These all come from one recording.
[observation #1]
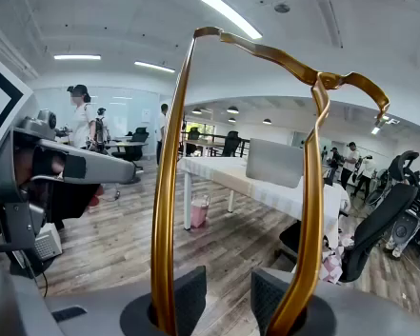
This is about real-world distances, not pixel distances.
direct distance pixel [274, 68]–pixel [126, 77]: 5.06 m
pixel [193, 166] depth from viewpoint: 1.32 m
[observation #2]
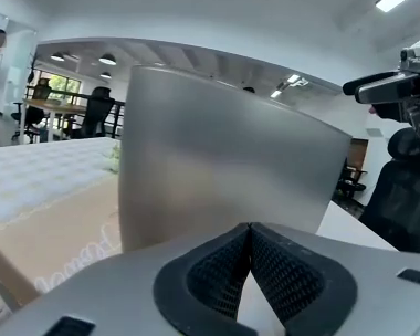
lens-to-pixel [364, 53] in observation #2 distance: 2.05 m
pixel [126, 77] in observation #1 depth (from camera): 4.89 m
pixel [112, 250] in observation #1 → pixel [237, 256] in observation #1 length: 1.27 m
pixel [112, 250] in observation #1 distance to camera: 1.16 m
